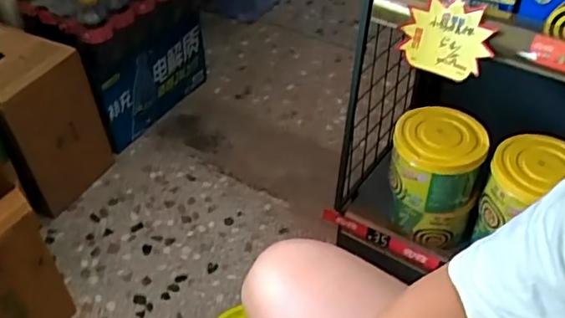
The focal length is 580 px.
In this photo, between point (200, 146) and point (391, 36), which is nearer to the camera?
point (391, 36)

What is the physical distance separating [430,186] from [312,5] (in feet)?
4.59

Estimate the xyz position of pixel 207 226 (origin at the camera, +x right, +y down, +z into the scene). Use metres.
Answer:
(-0.154, 0.139, 1.185)

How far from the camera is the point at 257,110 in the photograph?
146.6 centimetres

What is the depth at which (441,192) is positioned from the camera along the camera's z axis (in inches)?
33.35

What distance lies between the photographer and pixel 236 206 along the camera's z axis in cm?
122.6

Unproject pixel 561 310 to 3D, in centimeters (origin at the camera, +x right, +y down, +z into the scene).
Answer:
(16.6, 9.0, 34.2)

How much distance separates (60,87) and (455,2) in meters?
0.73

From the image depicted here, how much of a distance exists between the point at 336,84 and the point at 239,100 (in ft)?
0.86

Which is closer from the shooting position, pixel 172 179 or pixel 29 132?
pixel 29 132

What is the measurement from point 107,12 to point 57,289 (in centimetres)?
52.3

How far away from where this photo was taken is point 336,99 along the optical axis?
4.861ft

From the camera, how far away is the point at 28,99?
103.5 cm

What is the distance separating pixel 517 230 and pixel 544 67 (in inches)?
14.97

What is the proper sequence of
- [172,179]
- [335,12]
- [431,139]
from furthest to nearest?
[335,12] → [172,179] → [431,139]

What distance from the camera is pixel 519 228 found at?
373 millimetres

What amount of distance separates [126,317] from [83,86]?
0.45m

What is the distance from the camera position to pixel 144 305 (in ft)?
3.42

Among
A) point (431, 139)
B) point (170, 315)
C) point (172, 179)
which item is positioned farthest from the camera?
point (172, 179)

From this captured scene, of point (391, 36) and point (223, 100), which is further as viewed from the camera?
point (223, 100)

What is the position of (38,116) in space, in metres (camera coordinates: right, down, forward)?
(-0.454, -0.079, 1.073)

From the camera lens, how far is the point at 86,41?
1.09 m

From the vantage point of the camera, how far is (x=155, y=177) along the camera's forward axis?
1.30 meters
